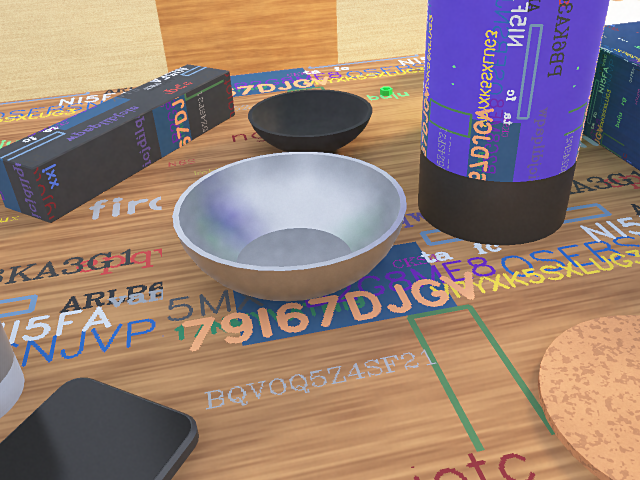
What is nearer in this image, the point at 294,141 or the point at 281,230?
the point at 281,230

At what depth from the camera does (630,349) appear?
0.268 metres

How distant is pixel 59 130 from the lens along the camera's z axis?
41.1 cm

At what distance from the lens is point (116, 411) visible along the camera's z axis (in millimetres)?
246

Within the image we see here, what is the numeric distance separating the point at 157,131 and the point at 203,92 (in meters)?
0.056

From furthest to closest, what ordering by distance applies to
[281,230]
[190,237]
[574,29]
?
[281,230]
[190,237]
[574,29]

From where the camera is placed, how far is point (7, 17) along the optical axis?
3.621 meters

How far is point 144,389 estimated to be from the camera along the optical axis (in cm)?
26.7

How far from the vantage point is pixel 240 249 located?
0.345 m

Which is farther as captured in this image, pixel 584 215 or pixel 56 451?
pixel 584 215

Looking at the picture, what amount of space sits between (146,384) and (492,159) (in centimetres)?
20.1

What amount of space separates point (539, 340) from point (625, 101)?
21.5 centimetres

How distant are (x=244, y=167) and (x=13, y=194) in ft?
0.506

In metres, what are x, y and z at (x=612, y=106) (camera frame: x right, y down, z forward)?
(0.200, -0.091, 0.424)

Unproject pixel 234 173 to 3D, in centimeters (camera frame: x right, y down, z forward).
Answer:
(-4.9, -3.8, 35.5)

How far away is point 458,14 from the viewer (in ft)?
0.958

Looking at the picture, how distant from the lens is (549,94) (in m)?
0.298
